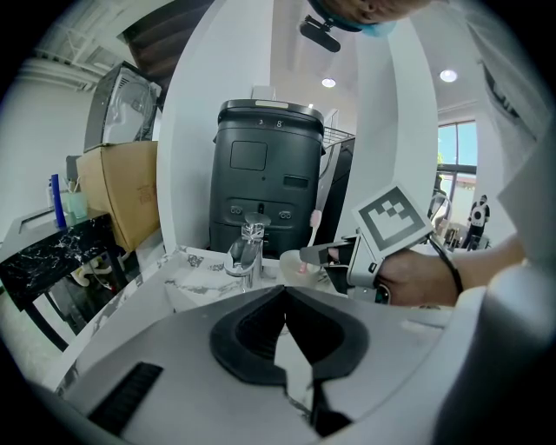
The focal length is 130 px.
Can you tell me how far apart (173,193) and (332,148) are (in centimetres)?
101.0

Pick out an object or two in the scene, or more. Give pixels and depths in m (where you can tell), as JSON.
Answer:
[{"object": "cardboard box", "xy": [122, 187]}, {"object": "cup", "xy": [294, 264]}, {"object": "brush", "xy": [314, 227]}, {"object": "large black appliance", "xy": [268, 164], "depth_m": 0.543}]

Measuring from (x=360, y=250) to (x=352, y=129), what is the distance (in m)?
7.112

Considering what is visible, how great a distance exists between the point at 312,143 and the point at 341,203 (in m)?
0.382

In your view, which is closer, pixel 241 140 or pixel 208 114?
pixel 241 140

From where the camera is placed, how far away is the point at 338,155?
769mm

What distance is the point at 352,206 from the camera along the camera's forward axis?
464mm

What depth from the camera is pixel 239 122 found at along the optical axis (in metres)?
0.487

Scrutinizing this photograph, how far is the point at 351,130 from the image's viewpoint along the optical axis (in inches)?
191.74

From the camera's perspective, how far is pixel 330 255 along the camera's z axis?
174 millimetres

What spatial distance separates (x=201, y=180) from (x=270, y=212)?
1.582 ft

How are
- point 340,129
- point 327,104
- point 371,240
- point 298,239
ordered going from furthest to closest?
point 340,129 → point 327,104 → point 298,239 → point 371,240

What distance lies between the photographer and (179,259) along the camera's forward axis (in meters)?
0.282

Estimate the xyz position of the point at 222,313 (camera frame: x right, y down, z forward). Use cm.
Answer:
(-3.2, 5.1, 6.1)

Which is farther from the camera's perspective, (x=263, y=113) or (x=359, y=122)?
(x=263, y=113)

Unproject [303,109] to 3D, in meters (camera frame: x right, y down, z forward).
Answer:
(0.097, -0.459, 0.439)

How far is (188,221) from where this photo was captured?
64.3cm

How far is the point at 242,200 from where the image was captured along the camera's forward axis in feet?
1.915
